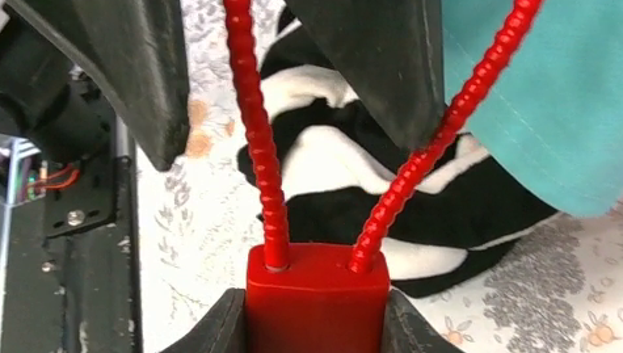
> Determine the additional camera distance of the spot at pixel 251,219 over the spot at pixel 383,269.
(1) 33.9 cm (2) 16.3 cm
1
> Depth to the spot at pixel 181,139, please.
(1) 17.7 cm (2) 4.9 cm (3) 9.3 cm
3
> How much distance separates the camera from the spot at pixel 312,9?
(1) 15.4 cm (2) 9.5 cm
1
